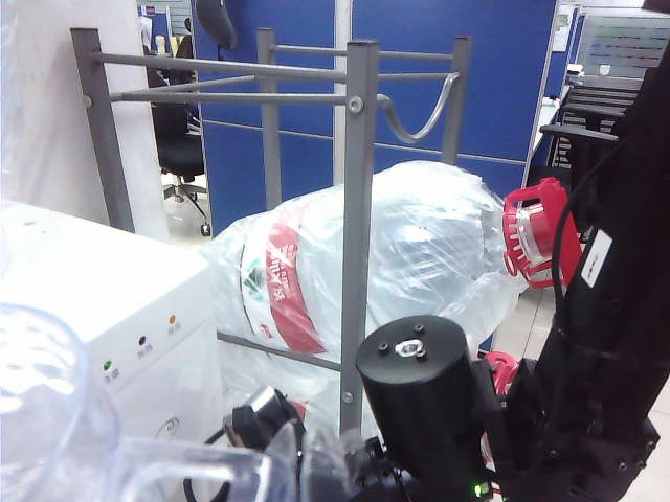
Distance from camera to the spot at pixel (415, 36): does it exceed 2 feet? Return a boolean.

True

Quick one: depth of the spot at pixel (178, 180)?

9.4 feet.

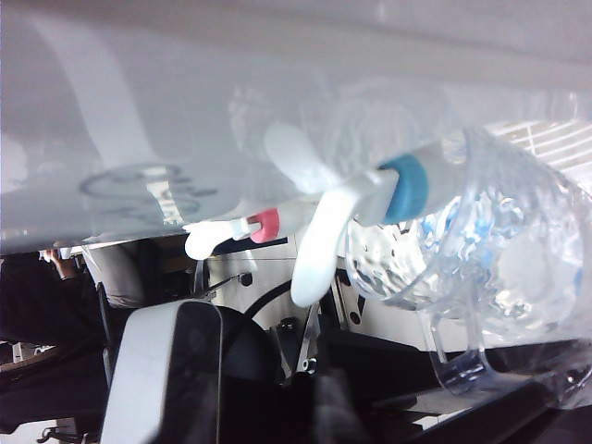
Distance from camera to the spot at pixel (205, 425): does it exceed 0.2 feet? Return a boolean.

True

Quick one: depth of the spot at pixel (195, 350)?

0.4 feet.

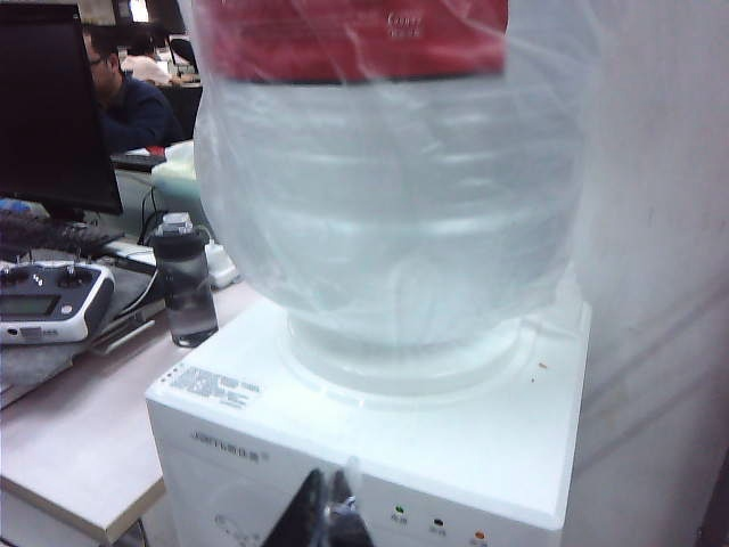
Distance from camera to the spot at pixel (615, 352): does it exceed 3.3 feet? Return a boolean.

False

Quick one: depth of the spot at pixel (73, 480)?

1.9 feet.

